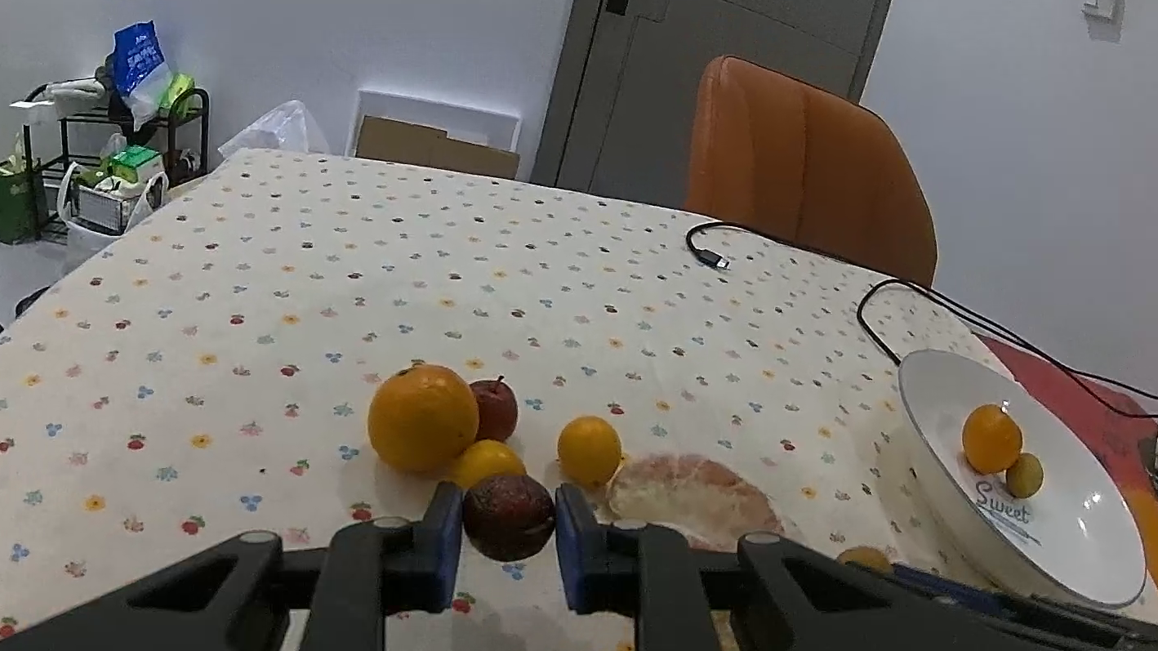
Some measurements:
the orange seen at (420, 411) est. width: 4 centimeters.
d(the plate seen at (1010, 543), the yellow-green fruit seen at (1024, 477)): 12 centimeters.
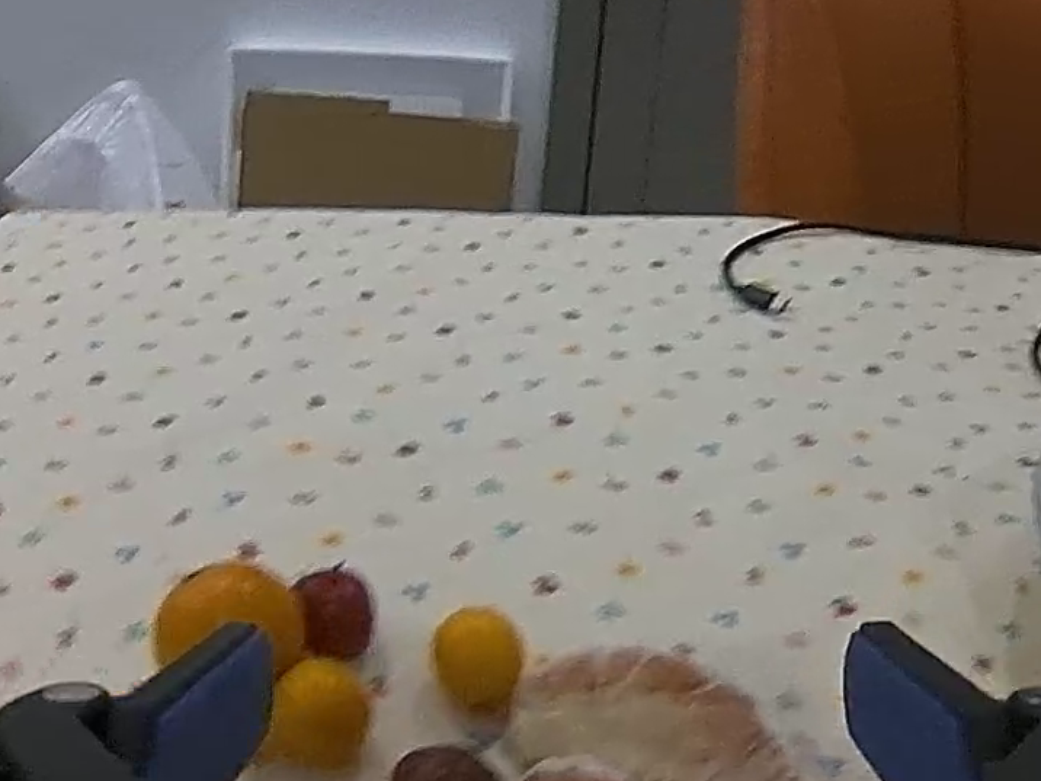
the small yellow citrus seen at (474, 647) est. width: 2 centimeters.
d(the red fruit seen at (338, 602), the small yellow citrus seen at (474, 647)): 4 centimeters.
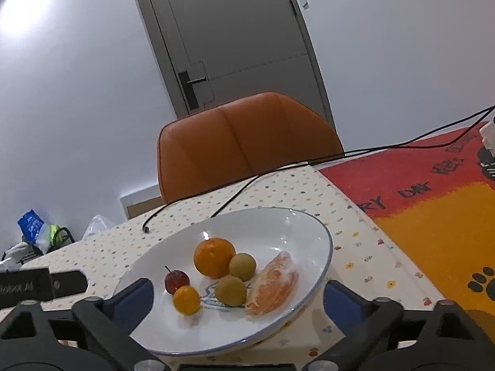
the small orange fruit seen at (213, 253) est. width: 4 centimeters.
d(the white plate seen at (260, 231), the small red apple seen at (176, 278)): 10 centimeters.
